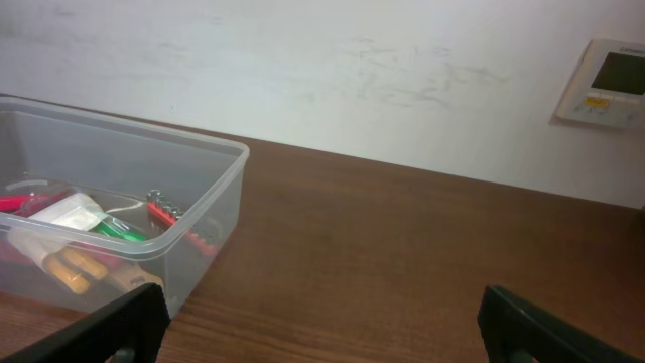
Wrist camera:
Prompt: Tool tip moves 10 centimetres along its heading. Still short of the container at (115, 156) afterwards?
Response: Yes

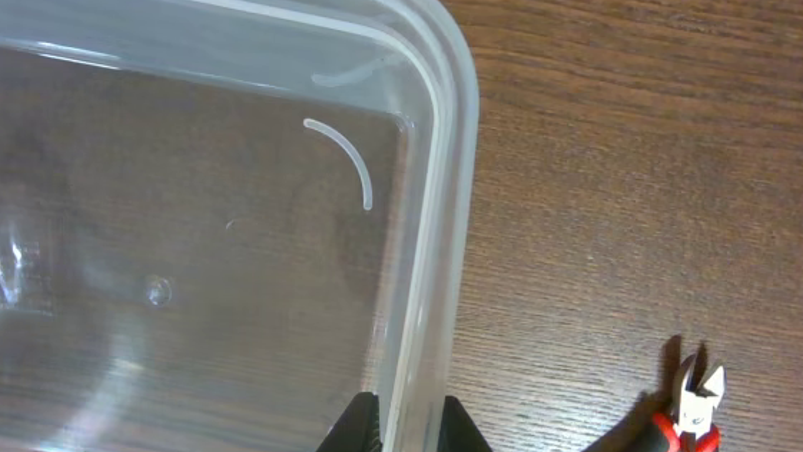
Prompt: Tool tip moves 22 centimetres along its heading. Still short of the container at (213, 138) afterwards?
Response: No

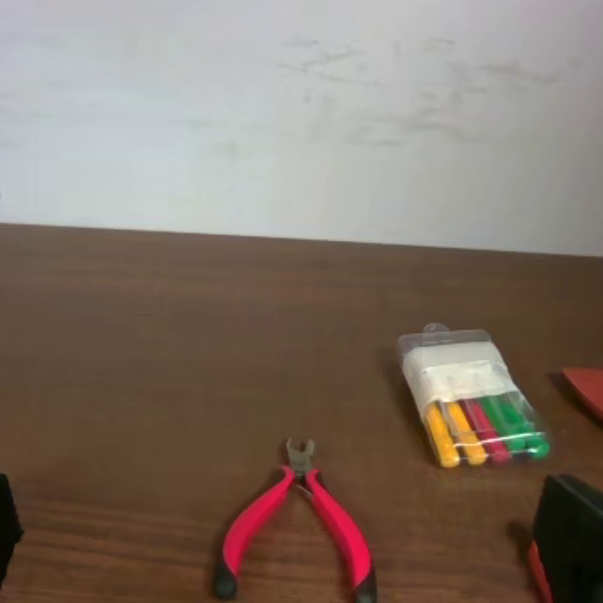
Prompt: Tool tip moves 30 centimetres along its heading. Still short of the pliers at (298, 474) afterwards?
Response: No

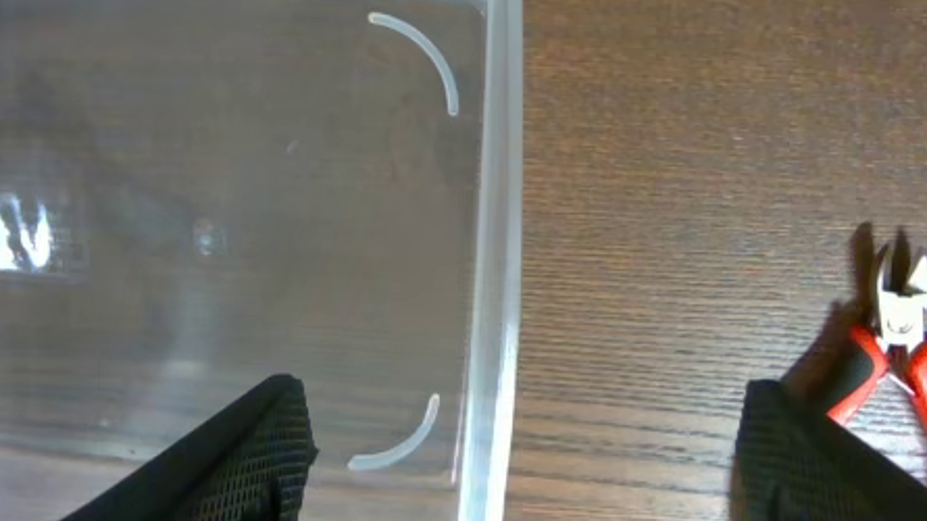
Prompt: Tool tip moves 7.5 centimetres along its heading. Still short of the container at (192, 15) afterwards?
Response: Yes

